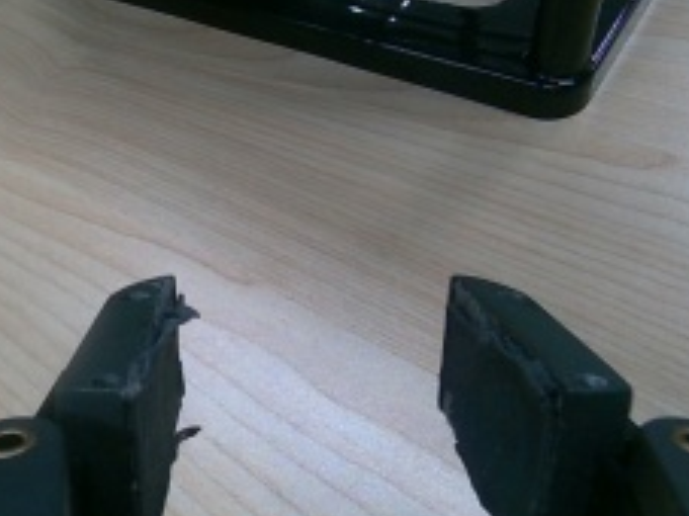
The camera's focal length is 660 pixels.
Input: How far away does the point at (654, 317) sit from the point where this was shot?
A. 8.2 cm
B. 17.8 cm
Output: B
Input: farther from camera: the point at (104, 417) than the point at (192, 317)?
A. Yes
B. No
Output: B
Input: Depth estimate for the point at (350, 459), please.
A. 23.4 cm
B. 16.3 cm
Output: B
Input: Figure out whether the point at (635, 98) or the point at (4, 65) is nearer the camera.
A. the point at (4, 65)
B. the point at (635, 98)
Output: B
Input: what depth is the point at (566, 34) at
A. 20.3 cm
B. 32.3 cm
C. 12.8 cm
D. 51.4 cm
Output: A
Input: Estimate the real-world distance between the point at (654, 317) and the point at (104, 417).
A. 32.2 cm
B. 143.9 cm
C. 15.2 cm
D. 68.0 cm
Output: C
